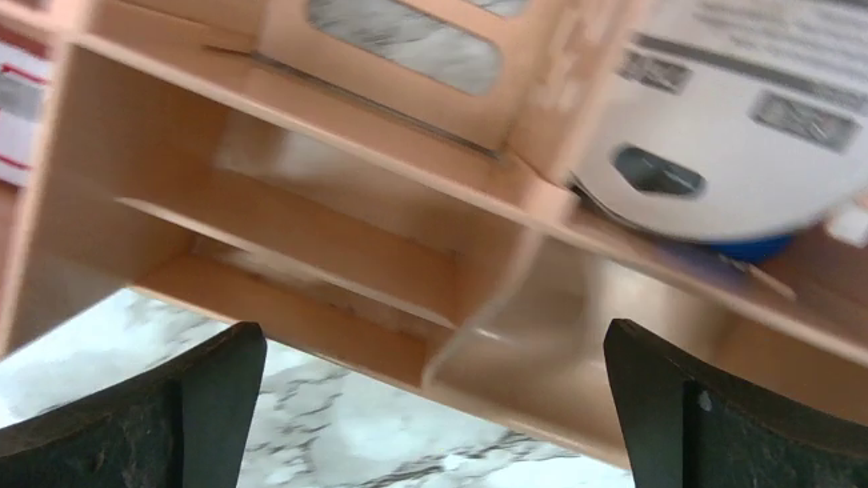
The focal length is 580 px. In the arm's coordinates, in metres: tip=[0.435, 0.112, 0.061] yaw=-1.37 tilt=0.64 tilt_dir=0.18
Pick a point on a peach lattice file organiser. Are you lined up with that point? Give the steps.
Peach lattice file organiser: pixel (279, 183)
Spot straight below the gripper: (441, 286)
Offset right in the image ~ -0.049 m
Offset up in the image ~ 0.035 m
Image right, in the arm's axes = (cos(yaw), sin(yaw)) = (cos(-1.37), sin(-1.37)) = (0.199, -0.980)
Image up, in the arm's axes = (-sin(yaw), cos(yaw)) = (0.980, 0.199)
Move = offset right * image right + offset up * image up = -0.049 * (0.199, -0.980) + 0.035 * (0.980, 0.199) = (0.025, 0.055) m
New position = tip + move = (0.435, 0.112) + (0.025, 0.055) = (0.460, 0.167) m
Length of the move = sqrt(0.025**2 + 0.055**2) = 0.060 m
Lined up (within 0.02 m)? 0.060 >= 0.02, so no
